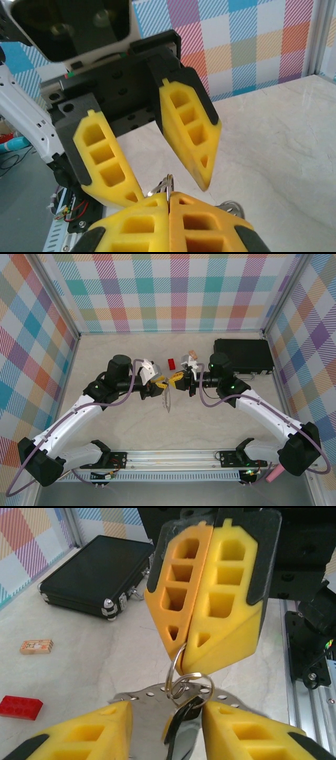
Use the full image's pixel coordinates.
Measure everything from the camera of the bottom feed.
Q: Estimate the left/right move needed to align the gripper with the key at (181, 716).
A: right 0.6 cm
